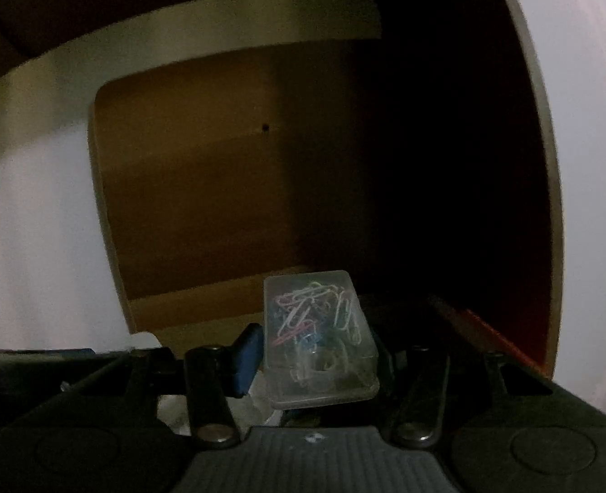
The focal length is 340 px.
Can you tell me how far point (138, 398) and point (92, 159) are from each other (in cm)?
25.8

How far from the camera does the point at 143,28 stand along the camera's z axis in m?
0.239

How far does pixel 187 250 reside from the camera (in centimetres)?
26.4

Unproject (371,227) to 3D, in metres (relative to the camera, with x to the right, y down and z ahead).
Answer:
(0.058, -0.016, 0.282)

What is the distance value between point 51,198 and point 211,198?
0.155 meters

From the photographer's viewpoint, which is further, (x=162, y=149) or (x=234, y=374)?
(x=162, y=149)

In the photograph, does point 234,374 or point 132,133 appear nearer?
point 234,374

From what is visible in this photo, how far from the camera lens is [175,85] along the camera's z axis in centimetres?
24.9

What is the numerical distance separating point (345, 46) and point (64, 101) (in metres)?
0.264

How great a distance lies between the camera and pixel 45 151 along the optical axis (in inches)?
9.29

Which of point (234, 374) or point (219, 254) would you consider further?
point (219, 254)

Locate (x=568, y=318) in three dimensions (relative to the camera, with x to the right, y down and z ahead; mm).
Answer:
(305, 82, 294)

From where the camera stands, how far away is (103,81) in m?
0.239

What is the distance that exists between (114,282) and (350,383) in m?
0.240

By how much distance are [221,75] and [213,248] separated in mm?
147

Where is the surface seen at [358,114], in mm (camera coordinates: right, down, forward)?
(47, -113, 271)

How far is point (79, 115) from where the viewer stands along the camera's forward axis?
239mm

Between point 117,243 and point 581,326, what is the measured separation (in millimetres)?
506

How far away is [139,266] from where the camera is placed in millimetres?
261

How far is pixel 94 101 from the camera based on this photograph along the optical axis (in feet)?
0.787

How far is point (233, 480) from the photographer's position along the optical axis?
0.043 meters
